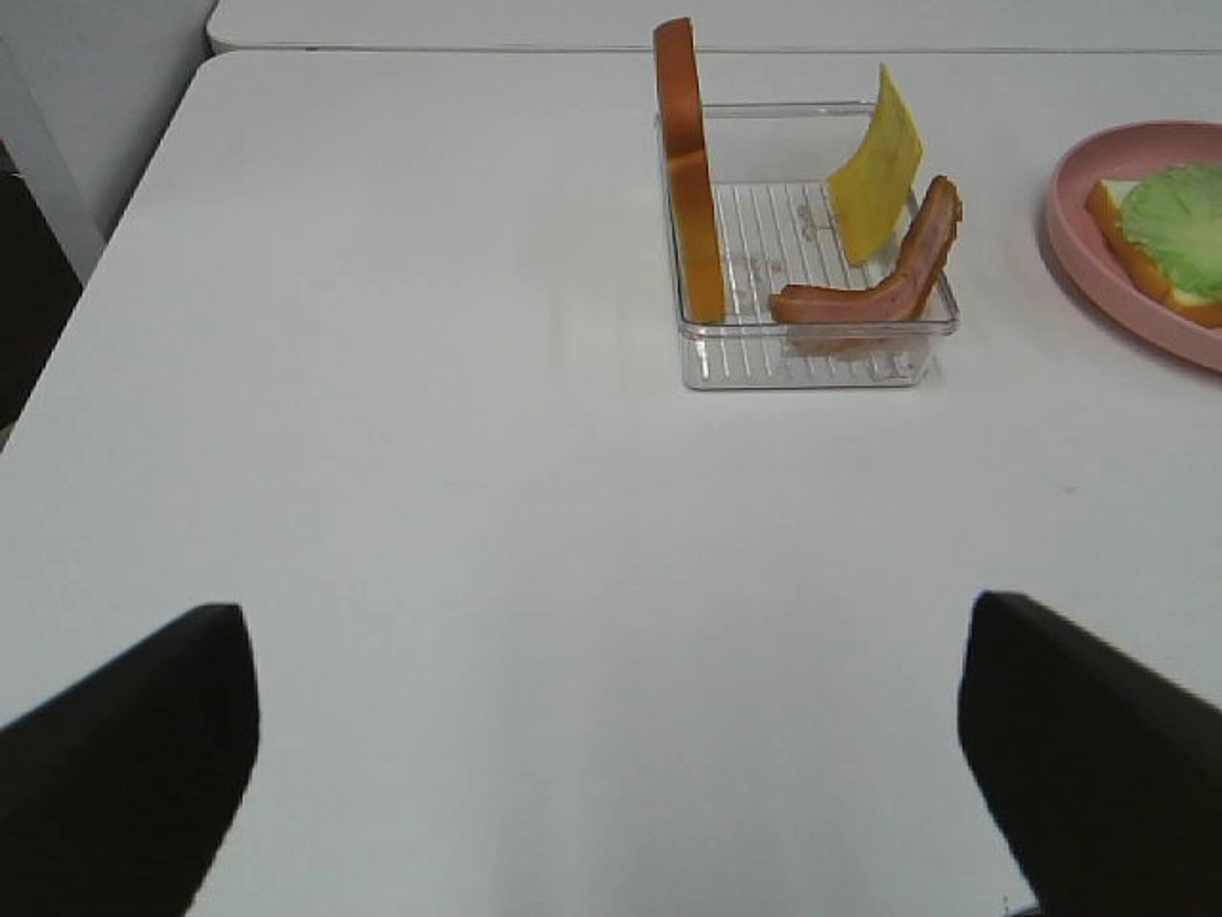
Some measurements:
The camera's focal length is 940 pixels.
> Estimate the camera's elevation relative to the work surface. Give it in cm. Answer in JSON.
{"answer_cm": 35.5}
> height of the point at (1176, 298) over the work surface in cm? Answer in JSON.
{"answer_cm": 2.2}
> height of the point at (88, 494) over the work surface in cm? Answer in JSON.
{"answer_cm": 0.0}
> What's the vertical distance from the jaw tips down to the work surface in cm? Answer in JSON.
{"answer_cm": 24.3}
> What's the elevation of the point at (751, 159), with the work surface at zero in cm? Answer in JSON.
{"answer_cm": 1.6}
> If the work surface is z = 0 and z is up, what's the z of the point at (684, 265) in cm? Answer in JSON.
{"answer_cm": 4.5}
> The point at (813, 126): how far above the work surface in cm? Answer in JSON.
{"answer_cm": 3.9}
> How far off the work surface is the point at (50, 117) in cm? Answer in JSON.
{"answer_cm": 6.1}
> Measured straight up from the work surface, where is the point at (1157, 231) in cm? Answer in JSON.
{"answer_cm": 3.1}
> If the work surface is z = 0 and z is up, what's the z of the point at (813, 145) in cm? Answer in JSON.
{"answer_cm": 2.6}
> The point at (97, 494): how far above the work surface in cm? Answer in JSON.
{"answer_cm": 0.0}
